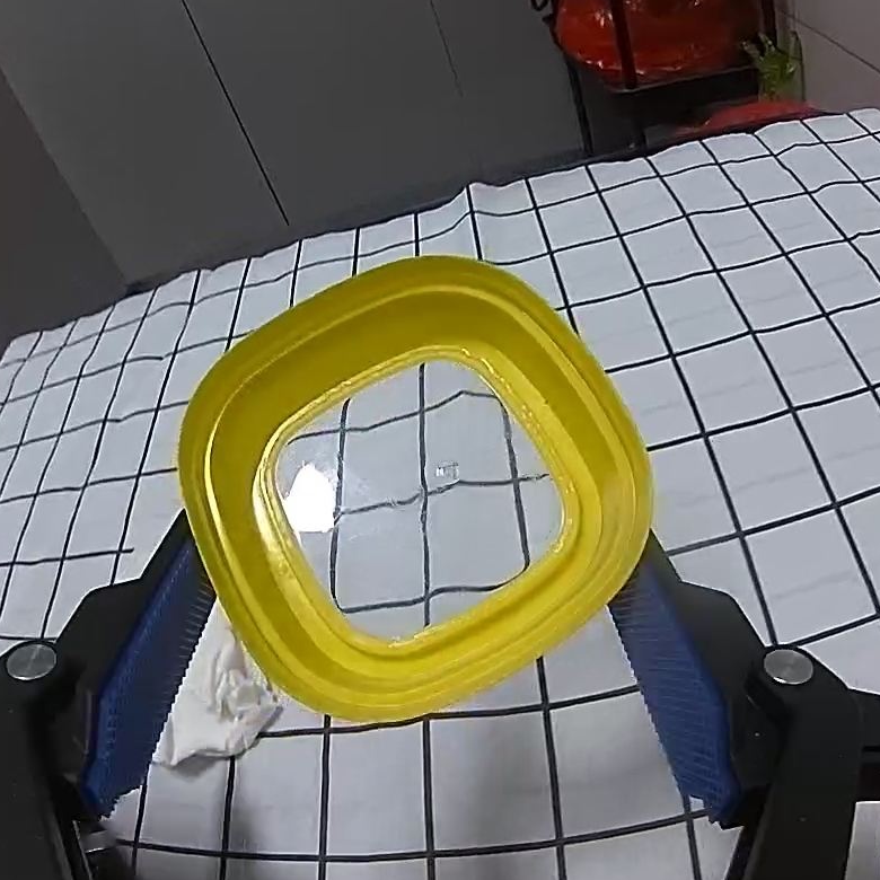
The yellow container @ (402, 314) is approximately 2.9in in width.
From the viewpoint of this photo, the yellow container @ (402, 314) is 5.0in away.
